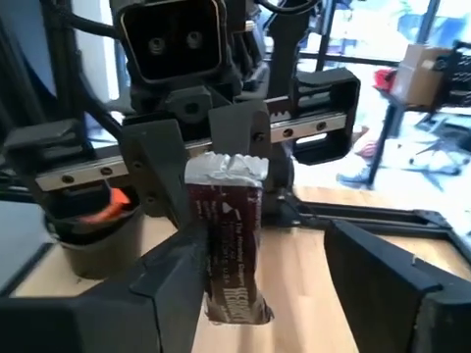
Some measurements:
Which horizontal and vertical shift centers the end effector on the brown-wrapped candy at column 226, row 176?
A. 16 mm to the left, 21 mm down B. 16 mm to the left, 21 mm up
B. 16 mm to the left, 21 mm up
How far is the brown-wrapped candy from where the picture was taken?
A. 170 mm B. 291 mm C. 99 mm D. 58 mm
C. 99 mm
